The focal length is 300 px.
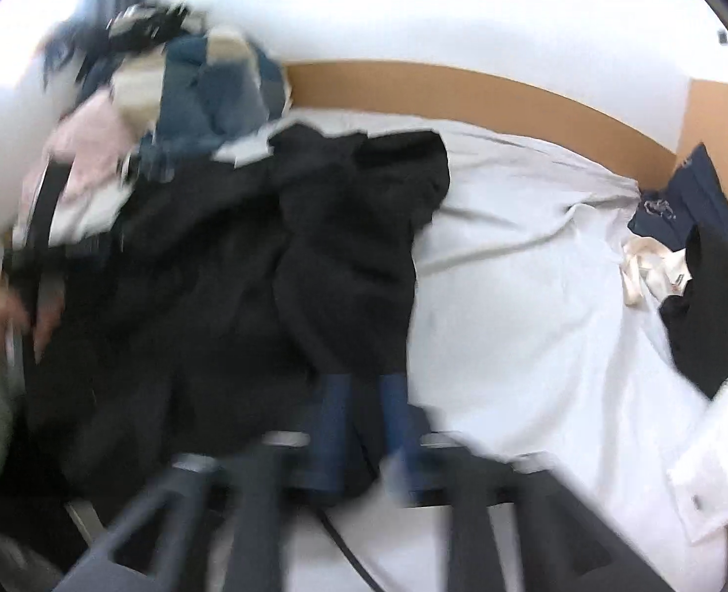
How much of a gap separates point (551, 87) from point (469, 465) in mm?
1078

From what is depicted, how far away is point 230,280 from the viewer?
246 mm

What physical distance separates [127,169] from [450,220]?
26.68 inches

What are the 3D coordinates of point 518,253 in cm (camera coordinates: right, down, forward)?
(18.7, -5.2, 33.3)

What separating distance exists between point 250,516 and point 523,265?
0.351m

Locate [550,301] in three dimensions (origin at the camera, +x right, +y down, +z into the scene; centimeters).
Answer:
(19.6, 0.5, 27.6)

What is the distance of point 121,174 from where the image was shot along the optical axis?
0.491 meters

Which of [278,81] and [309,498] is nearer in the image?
[309,498]

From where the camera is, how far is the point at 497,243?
34.0 cm

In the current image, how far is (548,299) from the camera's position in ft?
0.910

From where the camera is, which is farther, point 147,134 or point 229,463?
point 147,134

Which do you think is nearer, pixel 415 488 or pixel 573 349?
pixel 415 488

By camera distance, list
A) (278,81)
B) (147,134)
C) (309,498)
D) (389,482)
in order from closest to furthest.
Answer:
(309,498) < (389,482) < (147,134) < (278,81)

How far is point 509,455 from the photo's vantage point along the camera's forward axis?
6.45 inches

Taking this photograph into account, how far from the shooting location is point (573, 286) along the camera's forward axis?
0.971 feet

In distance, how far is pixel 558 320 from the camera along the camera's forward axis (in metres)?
0.257

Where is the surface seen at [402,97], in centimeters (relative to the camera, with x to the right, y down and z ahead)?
(13.5, -69.1, 88.8)

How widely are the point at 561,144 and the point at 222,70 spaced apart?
1045mm

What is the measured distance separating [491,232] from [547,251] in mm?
83

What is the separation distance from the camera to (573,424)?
0.175 metres

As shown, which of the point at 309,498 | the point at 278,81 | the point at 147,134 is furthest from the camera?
the point at 278,81

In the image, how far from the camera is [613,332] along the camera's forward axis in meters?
0.238
